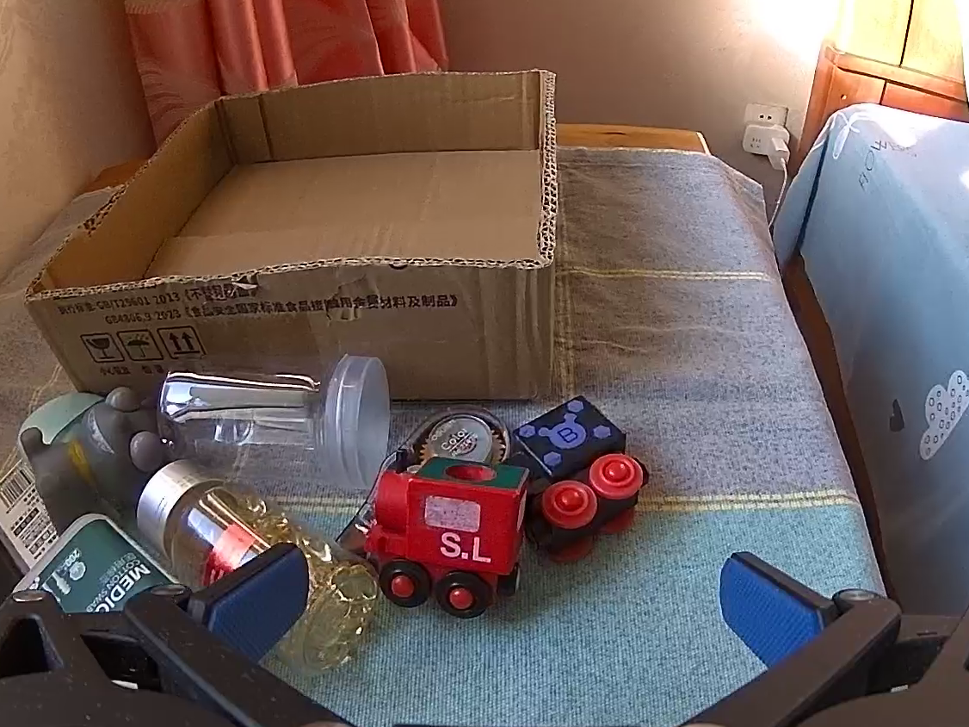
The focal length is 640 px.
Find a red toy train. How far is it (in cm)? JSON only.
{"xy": [453, 521], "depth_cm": 20.1}
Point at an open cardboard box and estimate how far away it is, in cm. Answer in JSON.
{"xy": [298, 323], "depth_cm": 25.1}
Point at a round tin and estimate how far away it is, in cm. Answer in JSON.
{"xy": [465, 439], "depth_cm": 26.4}
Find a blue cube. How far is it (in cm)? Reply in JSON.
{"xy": [569, 435], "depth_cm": 24.5}
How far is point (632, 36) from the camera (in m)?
0.999
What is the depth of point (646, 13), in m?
0.967
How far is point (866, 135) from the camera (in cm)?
79.0
